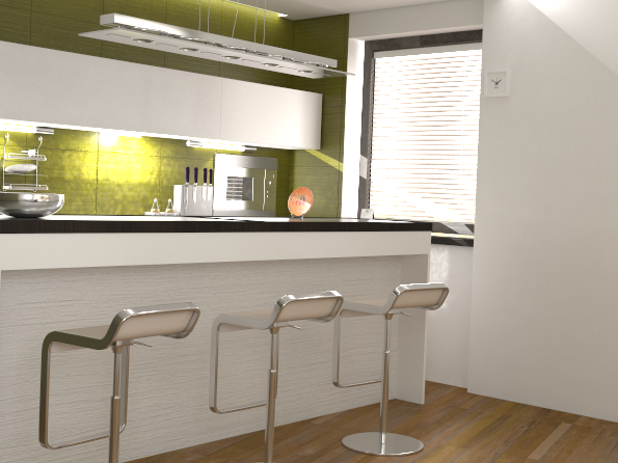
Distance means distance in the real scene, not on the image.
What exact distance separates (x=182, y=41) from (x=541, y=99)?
251 cm

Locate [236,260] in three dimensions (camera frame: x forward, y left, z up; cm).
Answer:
(450, 35, -14)

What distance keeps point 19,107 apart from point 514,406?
137 inches

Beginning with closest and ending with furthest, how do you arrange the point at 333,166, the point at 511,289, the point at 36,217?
the point at 36,217 < the point at 511,289 < the point at 333,166

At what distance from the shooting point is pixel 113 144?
20.0 feet

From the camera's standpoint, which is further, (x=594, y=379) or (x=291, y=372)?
(x=594, y=379)

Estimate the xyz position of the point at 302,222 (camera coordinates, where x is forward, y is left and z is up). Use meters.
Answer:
(4.83, 0.03, 0.05)

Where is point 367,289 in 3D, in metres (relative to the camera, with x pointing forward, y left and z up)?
(5.61, -0.35, -0.35)

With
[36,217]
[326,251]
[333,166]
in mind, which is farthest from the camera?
[333,166]

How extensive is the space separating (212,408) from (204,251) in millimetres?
729

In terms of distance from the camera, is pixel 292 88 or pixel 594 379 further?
pixel 292 88

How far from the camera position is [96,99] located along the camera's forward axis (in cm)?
559

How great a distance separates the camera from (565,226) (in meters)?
5.68

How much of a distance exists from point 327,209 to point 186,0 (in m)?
1.89

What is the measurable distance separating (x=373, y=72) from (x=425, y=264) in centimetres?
196

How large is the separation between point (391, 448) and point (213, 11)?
3.55 m

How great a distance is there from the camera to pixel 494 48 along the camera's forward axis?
6010 millimetres

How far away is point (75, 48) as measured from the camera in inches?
230

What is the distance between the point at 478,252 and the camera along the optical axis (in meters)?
6.10

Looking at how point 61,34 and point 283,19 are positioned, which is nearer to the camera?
point 61,34

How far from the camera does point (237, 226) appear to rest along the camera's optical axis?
4.48 metres

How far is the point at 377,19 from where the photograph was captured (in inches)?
268

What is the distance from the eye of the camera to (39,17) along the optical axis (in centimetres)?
565
